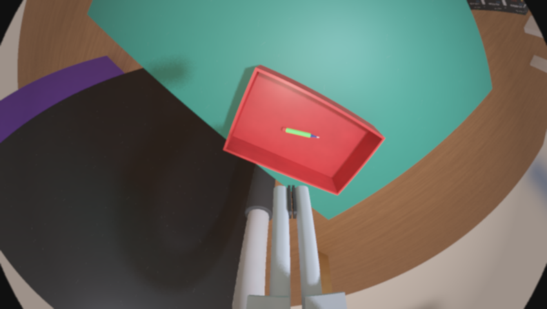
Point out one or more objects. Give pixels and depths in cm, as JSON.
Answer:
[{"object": "pen", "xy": [298, 132], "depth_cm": 40.2}, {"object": "bin", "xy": [304, 114], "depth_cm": 38.7}]

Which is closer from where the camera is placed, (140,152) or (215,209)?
(140,152)

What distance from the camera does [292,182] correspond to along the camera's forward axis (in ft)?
1.634

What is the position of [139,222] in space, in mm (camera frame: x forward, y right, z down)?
(437, -421, 213)

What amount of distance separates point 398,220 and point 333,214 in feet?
5.420

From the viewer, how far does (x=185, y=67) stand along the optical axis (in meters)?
0.340

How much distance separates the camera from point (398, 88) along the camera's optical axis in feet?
1.094

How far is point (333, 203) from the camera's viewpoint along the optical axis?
0.539 metres

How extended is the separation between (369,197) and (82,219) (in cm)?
178.1

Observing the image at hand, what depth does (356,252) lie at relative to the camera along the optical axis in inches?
77.22

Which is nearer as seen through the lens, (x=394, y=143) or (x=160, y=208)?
(x=394, y=143)

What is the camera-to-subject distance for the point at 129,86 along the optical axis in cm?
68.4

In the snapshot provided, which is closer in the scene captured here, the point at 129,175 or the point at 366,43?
the point at 366,43

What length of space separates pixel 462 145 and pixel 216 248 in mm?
2069

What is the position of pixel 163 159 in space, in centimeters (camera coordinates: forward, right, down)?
(65.4, -44.9, 2.0)

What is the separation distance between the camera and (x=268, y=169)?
0.478 m

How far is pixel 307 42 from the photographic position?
0.305 meters

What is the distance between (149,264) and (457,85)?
1015mm
